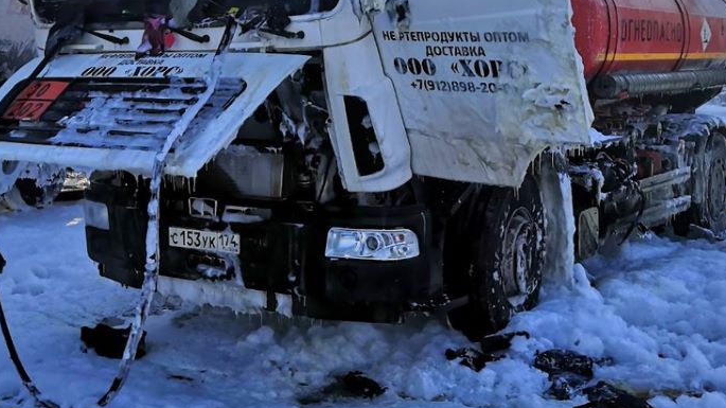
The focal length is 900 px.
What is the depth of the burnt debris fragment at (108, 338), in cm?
494.9
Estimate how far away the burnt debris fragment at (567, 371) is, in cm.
451.6
